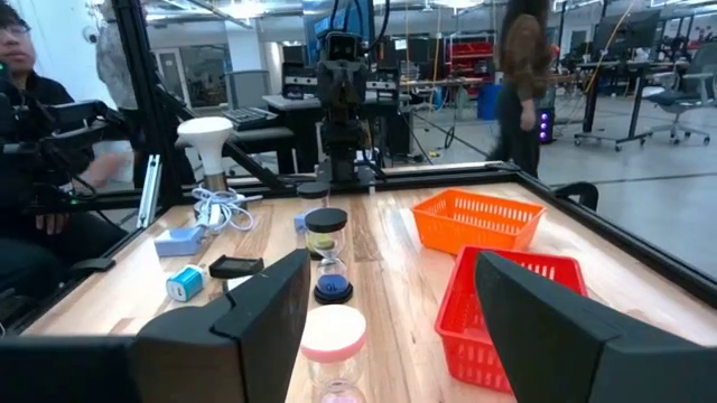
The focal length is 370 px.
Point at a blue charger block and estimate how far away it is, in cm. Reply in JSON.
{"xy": [177, 242], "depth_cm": 53.0}
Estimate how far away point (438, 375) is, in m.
0.306
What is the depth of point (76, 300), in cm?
43.7
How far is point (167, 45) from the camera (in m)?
3.530
